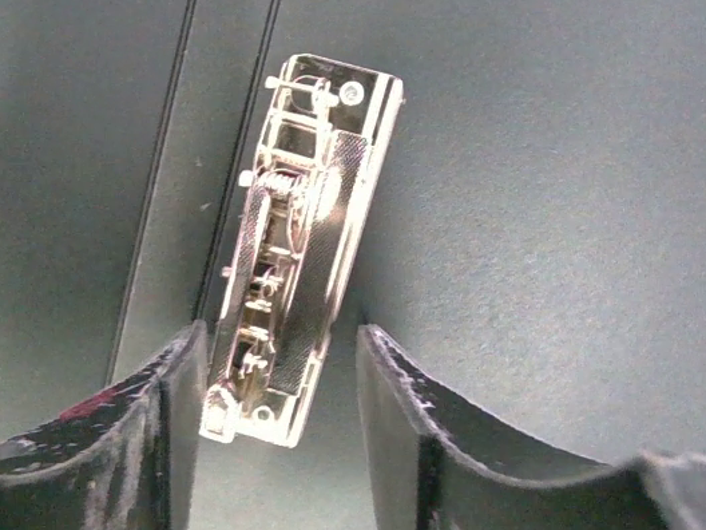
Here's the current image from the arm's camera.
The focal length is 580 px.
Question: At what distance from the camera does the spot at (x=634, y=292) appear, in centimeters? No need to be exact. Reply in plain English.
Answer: The camera sees the spot at (x=634, y=292) at a depth of 15cm.

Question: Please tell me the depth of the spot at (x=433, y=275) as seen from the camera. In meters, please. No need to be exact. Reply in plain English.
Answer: The spot at (x=433, y=275) appears at a camera distance of 0.15m.

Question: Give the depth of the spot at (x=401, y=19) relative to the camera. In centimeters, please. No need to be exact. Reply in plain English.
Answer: The spot at (x=401, y=19) lies at roughly 14cm from the camera.

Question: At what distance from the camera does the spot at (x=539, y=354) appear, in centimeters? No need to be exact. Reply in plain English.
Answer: Measured from the camera, the spot at (x=539, y=354) is 16cm away.

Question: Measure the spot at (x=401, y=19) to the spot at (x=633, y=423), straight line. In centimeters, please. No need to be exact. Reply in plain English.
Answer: The spot at (x=633, y=423) lies at a distance from the spot at (x=401, y=19) of about 12cm.

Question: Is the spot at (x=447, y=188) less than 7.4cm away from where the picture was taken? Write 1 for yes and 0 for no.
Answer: 0

